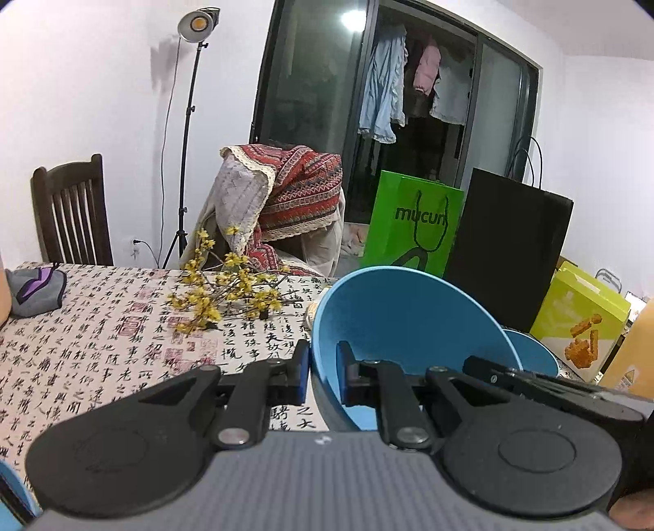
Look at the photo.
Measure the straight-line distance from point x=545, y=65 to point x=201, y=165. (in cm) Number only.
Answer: 311.8
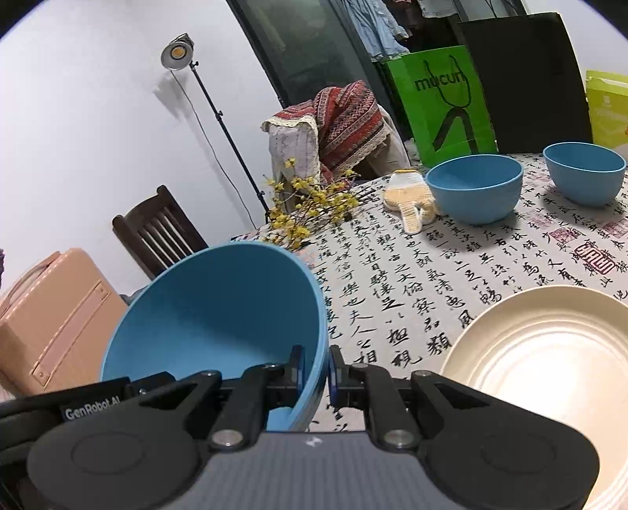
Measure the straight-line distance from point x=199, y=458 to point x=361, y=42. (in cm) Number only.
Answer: 224.2
